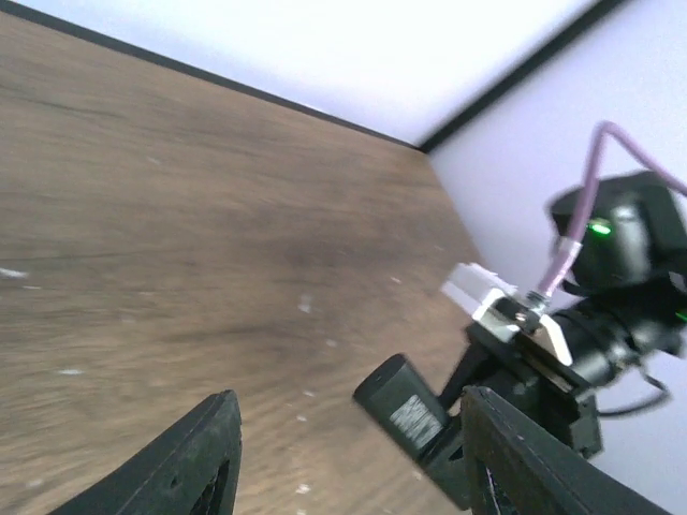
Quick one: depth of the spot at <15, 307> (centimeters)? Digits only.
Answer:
24.5
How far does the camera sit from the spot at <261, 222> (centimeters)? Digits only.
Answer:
42.9
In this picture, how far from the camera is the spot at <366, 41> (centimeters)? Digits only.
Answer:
58.1
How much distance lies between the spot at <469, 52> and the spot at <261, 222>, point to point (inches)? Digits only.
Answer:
19.9
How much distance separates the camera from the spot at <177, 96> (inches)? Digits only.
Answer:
17.1
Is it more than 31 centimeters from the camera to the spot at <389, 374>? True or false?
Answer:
false
